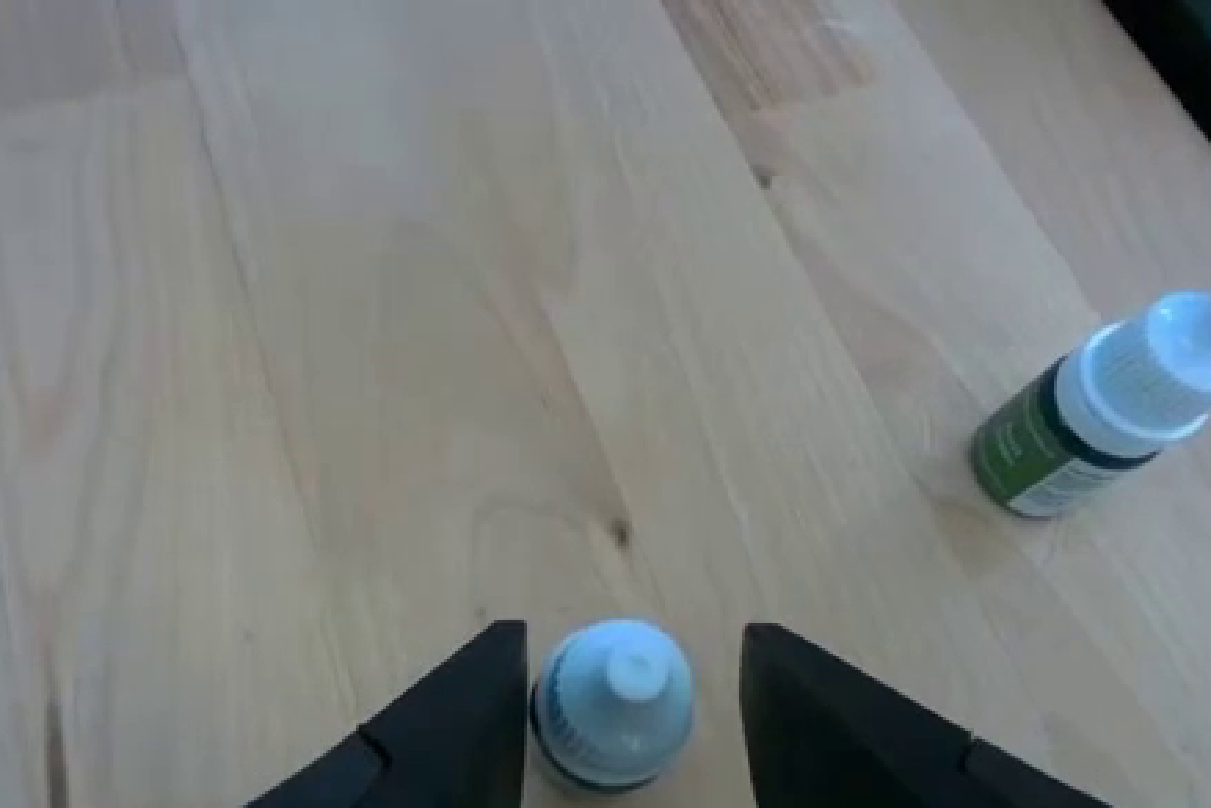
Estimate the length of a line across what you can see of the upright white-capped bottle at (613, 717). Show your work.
Actual span ~ 1.9 cm
Edge pixels: (613, 619), (613, 792)
Apparent span = 792 - 619 = 173 px
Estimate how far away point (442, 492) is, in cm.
14.2
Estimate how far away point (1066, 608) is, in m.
0.140
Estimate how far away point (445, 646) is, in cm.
13.3
